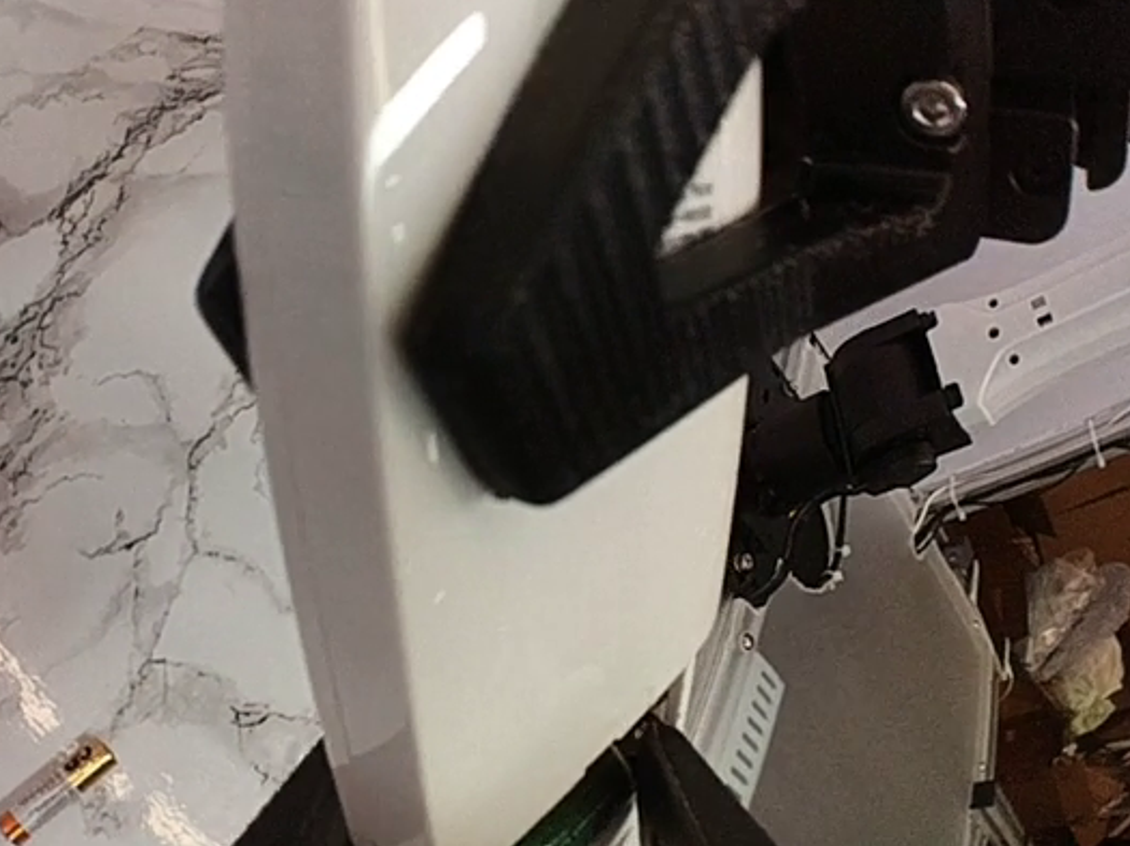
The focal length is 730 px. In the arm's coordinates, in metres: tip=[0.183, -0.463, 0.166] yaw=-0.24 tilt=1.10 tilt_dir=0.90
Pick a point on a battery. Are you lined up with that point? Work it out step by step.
Battery: pixel (57, 786)
Spot straight below the gripper: (500, 765)
Offset right in the picture ≈ -0.045 m
Offset up in the picture ≈ -0.018 m
Picture right, in the arm's axes = (cos(yaw), sin(yaw)) = (cos(-0.24), sin(-0.24)) = (0.971, -0.238)
Picture up, in the arm's axes = (-sin(yaw), cos(yaw)) = (0.238, 0.971)
Move = offset right × picture right + offset up × picture up = -0.045 × (0.971, -0.238) + (-0.018) × (0.238, 0.971) = (-0.048, -0.007) m
Goal = tip + move = (0.183, -0.463) + (-0.048, -0.007) = (0.135, -0.470) m
Distance to move = √((-0.048)² + (-0.007)²) = 0.049 m
Lined up (within 0.02 m)? 0.049 ≥ 0.02, so no
